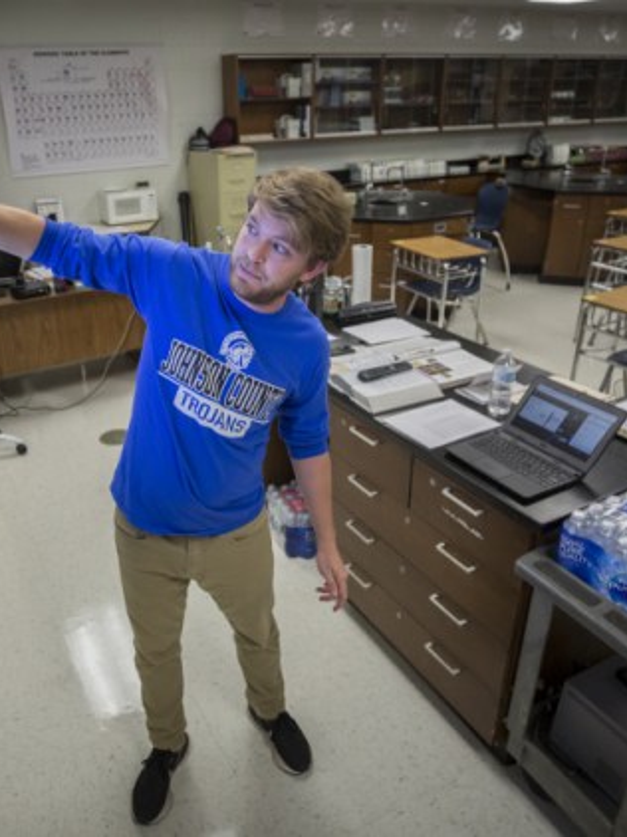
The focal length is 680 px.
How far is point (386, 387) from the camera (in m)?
2.215
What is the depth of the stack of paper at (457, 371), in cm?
239.5
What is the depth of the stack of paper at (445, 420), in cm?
207.0
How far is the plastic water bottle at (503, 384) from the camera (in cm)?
212.9
